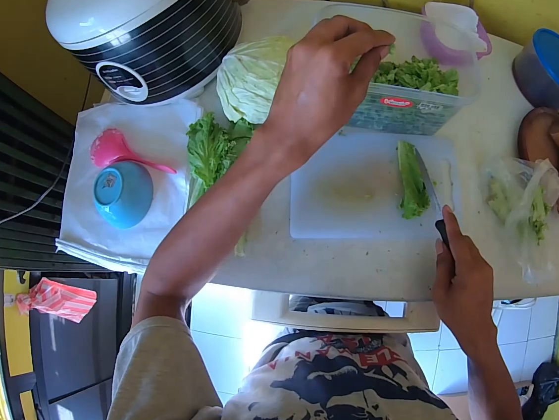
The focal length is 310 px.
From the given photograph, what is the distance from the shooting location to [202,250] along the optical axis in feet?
0.921

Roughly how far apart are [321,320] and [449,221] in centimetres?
22.0

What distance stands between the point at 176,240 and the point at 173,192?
0.146 meters

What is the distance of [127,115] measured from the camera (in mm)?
459

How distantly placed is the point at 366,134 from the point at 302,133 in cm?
20.1

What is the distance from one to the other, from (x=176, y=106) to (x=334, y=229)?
30.3 centimetres

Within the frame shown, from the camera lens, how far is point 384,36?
0.716ft

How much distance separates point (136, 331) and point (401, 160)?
38.4cm

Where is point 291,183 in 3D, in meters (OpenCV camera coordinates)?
(0.016, -0.035, 0.402)

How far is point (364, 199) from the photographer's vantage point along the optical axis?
390 millimetres

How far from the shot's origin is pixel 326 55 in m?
0.198

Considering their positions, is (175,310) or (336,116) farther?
(175,310)

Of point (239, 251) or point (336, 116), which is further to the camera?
point (239, 251)

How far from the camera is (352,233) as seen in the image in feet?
1.279

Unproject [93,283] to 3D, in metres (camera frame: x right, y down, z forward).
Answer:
(-1.088, 0.425, 1.494)

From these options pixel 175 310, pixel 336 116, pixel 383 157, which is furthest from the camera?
pixel 383 157

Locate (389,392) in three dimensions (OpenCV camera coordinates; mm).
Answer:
(103, 181, 247)

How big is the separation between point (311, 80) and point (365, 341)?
1.080ft

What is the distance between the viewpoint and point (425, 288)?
0.372 metres

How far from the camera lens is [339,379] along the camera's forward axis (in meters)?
0.274

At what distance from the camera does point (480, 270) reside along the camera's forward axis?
0.905 feet

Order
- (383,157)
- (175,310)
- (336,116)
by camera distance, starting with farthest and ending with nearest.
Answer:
(383,157) > (175,310) > (336,116)
